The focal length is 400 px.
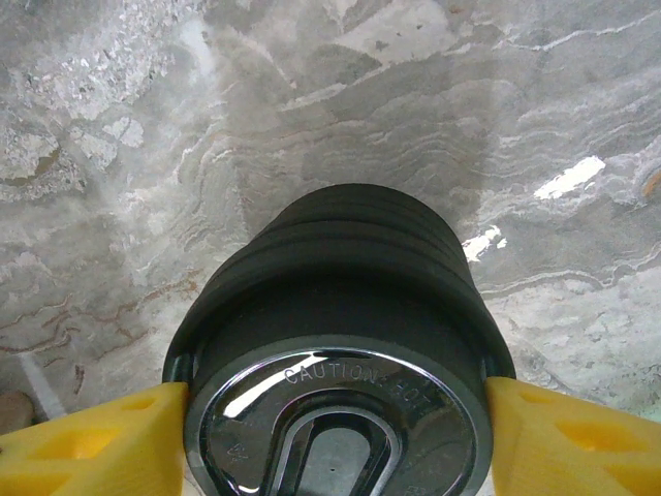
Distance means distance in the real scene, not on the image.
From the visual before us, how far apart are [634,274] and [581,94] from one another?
0.071 m

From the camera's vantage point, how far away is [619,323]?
0.158 m

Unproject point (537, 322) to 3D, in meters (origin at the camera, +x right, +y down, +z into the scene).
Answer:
(0.084, 0.030, 0.163)

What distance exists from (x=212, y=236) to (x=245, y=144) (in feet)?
0.142

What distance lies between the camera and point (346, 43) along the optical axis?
13.4 cm

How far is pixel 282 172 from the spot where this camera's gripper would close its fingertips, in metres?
0.092

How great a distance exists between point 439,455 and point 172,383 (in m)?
0.061

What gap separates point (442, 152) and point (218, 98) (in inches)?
3.31

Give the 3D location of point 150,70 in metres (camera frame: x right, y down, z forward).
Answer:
(-0.067, -0.066, 0.148)

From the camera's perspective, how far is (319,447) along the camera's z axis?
0.087 meters

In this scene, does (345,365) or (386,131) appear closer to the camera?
(345,365)

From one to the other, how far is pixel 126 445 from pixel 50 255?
0.538 ft

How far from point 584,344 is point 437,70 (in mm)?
124

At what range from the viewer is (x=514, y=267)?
0.510 ft

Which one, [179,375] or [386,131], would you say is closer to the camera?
[179,375]

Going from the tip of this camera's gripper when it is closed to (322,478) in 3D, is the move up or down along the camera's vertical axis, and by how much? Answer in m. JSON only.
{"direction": "down", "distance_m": 0.017}

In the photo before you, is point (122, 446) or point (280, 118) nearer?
point (122, 446)

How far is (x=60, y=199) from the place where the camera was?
7.00 inches

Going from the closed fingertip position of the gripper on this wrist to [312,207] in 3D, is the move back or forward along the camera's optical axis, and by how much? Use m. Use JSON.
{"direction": "forward", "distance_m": 0.035}

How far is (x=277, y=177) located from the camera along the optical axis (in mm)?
157

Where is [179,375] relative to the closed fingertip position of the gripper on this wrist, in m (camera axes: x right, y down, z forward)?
(-0.038, -0.005, 0.003)

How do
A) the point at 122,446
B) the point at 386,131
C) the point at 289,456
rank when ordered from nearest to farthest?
the point at 122,446, the point at 289,456, the point at 386,131

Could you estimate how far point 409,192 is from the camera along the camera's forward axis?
15.1cm

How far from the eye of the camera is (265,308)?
8.5cm

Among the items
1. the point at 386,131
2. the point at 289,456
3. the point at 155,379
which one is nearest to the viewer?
the point at 289,456

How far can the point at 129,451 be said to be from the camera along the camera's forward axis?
0.218ft

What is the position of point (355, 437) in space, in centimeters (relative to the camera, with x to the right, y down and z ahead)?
(0.5, 4.0, 8.4)
